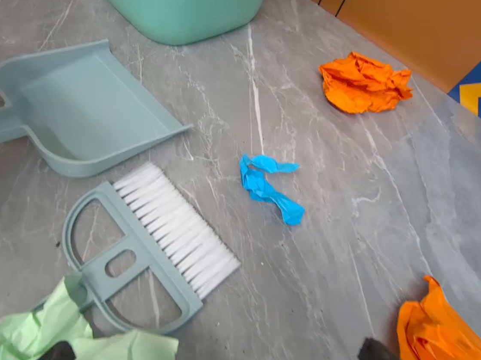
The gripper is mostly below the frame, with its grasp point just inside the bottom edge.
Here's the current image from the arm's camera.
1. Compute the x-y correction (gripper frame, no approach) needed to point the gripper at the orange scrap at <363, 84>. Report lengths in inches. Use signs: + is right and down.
[+6.8, -1.5]
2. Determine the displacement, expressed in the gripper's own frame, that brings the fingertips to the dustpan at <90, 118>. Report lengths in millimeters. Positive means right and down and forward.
[-105, -26, +188]
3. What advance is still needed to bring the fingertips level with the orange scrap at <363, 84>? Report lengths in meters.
0.284
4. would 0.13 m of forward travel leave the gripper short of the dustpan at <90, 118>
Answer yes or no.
Yes
